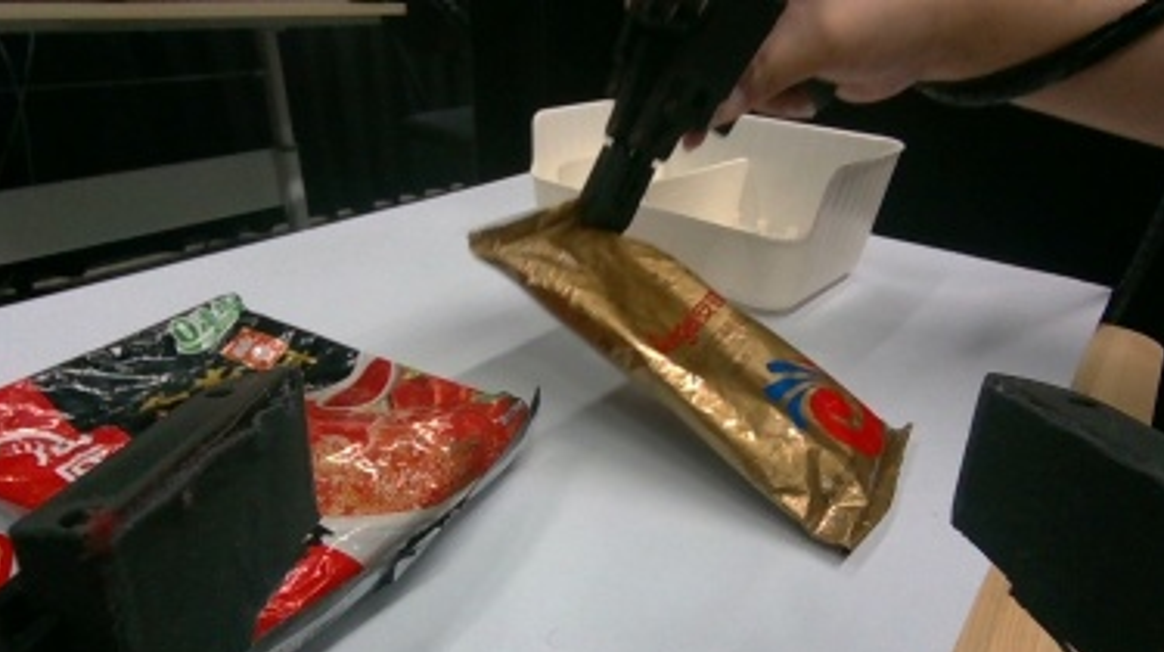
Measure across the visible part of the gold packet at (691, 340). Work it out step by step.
Actual size ≈ 19.1 cm
Endpoints: (539, 212), (889, 506)
Size in the image = √((889 - 539)² + (506 - 212)²) = 457 px
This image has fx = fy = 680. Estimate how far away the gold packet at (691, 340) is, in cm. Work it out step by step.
Depth = focal length × actual size / size in the image = 680 × 19.1 / 457 = 28.4 cm
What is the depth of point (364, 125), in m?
2.373
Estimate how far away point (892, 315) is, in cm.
43.0
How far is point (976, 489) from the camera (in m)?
0.088
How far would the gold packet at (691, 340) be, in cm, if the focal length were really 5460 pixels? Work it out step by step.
Depth = focal length × actual size / size in the image = 5460 × 19.1 / 457 = 228.2 cm
